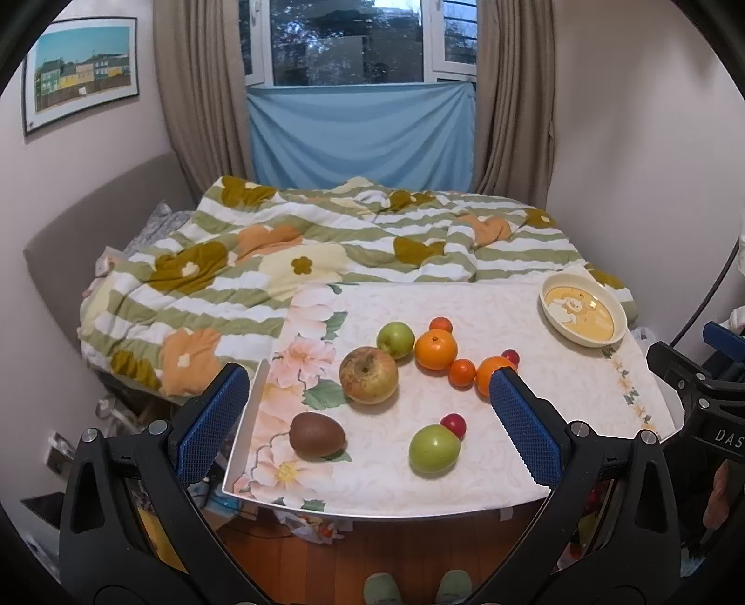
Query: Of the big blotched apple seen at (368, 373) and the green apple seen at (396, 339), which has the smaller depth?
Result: The big blotched apple
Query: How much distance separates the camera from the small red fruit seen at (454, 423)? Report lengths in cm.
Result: 29.4 centimeters
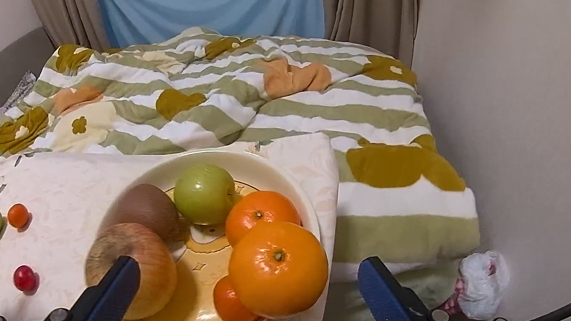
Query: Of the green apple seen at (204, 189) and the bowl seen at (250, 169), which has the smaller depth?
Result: The green apple
